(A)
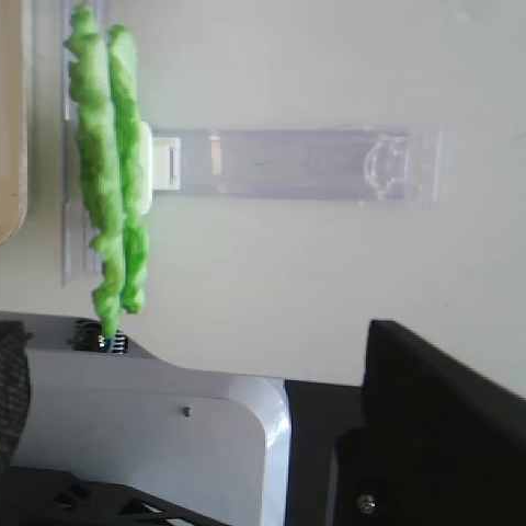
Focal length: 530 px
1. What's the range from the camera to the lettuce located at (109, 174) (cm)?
Around 15.4 centimeters
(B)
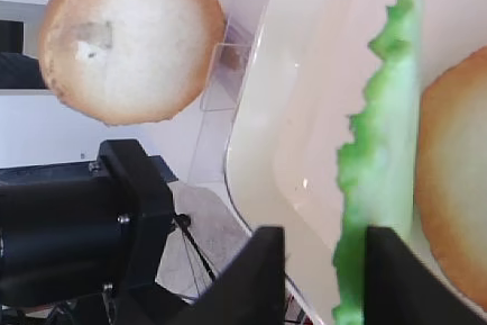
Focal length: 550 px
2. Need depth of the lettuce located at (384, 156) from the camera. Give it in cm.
Around 12.4 centimeters
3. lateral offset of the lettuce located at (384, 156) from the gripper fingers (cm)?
1.4 centimeters to the right
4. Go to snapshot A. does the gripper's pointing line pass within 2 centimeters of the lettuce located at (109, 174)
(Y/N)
N
